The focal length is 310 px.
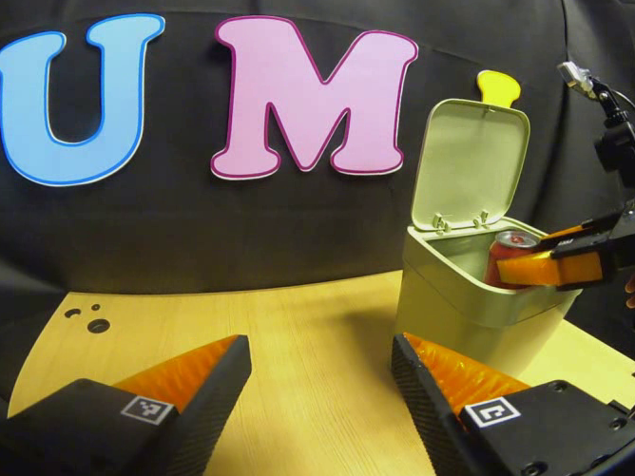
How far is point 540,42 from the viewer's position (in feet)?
1.631

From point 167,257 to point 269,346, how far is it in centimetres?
27.3

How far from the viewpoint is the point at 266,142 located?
461 mm

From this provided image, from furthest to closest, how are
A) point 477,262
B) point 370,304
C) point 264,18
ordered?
1. point 370,304
2. point 477,262
3. point 264,18

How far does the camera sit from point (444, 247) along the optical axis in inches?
16.95

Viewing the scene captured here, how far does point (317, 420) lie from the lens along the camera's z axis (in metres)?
0.371

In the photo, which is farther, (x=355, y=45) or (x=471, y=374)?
(x=355, y=45)

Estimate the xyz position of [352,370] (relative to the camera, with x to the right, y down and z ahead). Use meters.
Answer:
(0.057, 0.255, 0.468)

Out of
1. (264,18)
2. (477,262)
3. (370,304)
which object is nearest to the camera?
(264,18)

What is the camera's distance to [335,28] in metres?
0.385

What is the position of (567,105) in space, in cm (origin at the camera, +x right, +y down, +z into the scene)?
(80.0, -43.8, 63.1)

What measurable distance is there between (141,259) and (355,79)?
0.555 m

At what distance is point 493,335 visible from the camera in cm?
25.0

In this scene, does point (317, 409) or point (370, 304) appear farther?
point (370, 304)

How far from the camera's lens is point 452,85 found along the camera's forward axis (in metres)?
0.498

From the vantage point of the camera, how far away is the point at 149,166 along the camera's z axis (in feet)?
1.419

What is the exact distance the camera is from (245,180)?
492 millimetres

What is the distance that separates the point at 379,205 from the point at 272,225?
21.3 centimetres

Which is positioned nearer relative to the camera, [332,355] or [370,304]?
[332,355]

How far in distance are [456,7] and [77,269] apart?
1.044 metres

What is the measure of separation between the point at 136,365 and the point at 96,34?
63.1 cm

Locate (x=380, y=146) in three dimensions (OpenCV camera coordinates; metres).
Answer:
(0.114, -0.183, 0.513)

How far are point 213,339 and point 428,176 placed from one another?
47.9 centimetres
